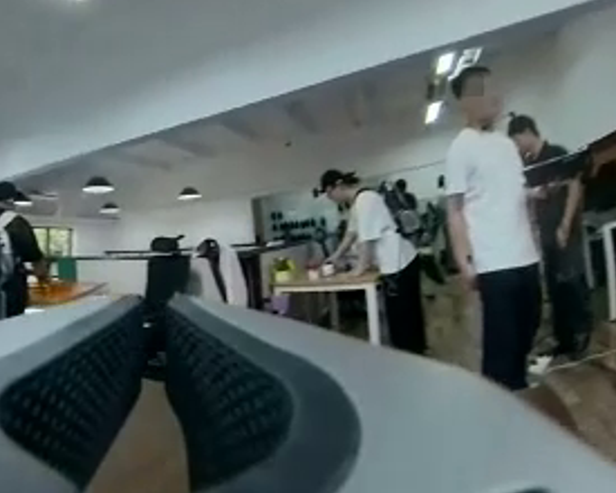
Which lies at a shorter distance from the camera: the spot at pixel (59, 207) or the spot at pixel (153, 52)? spot at pixel (153, 52)
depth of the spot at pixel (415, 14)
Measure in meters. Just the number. 2.18
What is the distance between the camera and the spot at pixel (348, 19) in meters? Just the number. 2.28
